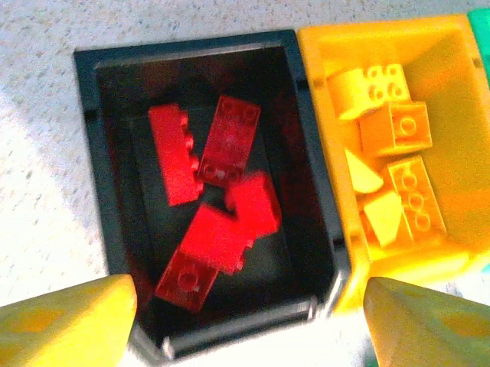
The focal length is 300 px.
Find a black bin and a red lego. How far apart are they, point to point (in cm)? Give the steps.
Black bin: pixel (293, 277), depth ≈ 22.5 cm
Red lego: pixel (174, 141), depth ≈ 19.6 cm
Difference across the image ≈ 12.9 cm
Depth difference = 22.5 - 19.6 = 2.9 cm
Straight-line distance = sqrt(difference across the image^2 + depth difference^2) = sqrt(12.9^2 + 2.9^2) = 13.2 cm
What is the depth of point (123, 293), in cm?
8.5
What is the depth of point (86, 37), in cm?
22.6
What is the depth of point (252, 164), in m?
0.23
